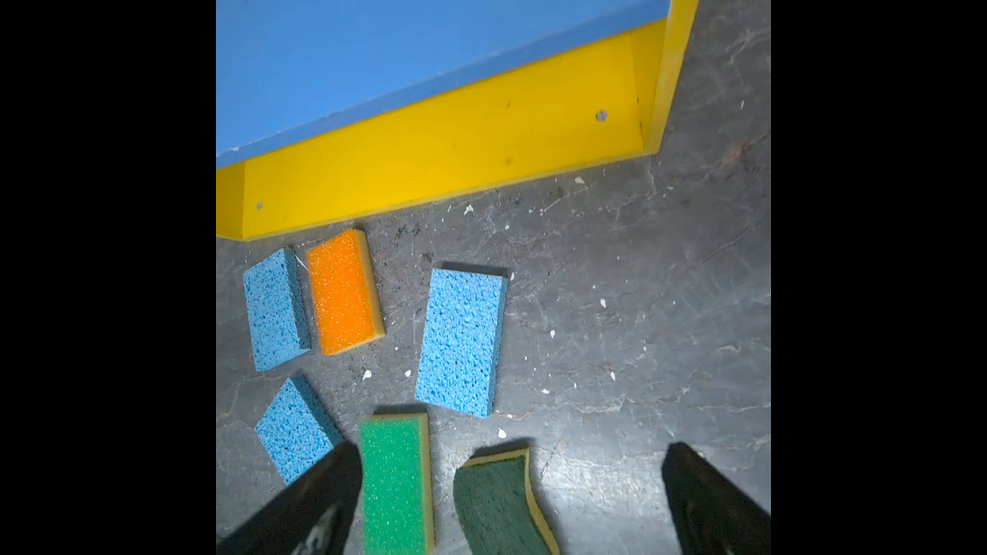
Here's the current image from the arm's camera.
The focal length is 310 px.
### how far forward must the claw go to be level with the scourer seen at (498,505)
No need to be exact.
The scourer seen at (498,505) is 87mm ahead.

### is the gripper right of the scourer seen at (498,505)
Yes.

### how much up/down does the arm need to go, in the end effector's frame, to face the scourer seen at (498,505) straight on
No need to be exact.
I'd say 181mm down.

